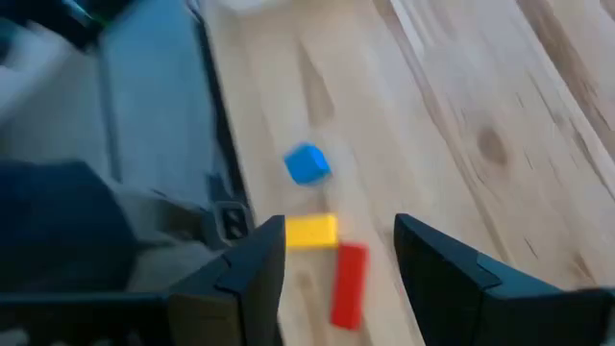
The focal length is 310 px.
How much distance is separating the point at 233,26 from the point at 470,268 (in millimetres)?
434

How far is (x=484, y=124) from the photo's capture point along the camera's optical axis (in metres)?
0.263

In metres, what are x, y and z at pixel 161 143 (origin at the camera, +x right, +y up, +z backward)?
(-0.223, 0.043, -0.453)

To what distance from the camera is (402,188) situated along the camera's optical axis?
288 millimetres

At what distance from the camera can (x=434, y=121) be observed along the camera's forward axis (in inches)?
11.11

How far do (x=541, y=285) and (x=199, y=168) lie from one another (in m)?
0.397

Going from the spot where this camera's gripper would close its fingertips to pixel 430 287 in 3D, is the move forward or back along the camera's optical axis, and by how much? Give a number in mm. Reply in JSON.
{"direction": "back", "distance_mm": 31}

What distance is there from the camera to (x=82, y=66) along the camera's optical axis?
59.8 centimetres

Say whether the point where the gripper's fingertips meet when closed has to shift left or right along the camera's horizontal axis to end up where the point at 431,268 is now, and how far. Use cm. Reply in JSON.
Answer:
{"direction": "right", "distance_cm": 1.9}

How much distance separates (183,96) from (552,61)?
42.7 centimetres

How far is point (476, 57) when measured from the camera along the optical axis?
0.273 m

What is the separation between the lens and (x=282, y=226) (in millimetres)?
99

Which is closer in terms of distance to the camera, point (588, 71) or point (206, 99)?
point (588, 71)

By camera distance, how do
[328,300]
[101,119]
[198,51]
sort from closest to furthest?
[328,300] → [198,51] → [101,119]

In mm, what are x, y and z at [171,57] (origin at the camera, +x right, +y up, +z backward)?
(-216, 176, -468)

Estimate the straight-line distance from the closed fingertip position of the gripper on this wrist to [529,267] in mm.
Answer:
207

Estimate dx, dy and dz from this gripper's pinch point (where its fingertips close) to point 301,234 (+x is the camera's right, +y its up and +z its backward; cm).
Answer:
(-2.3, -4.3, -20.3)

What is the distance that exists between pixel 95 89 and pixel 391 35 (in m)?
0.538

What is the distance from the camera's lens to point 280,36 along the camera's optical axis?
0.377 m

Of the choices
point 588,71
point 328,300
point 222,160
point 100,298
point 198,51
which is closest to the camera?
point 100,298

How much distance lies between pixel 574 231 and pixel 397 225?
208 mm

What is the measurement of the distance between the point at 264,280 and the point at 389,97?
264 mm

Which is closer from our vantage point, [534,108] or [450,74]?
[534,108]

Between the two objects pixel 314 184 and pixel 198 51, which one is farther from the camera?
pixel 198 51

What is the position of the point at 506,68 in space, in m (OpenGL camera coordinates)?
(0.163, 0.088, -0.261)

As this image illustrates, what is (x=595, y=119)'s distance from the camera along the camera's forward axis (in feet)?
0.754

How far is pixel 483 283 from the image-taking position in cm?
6.1
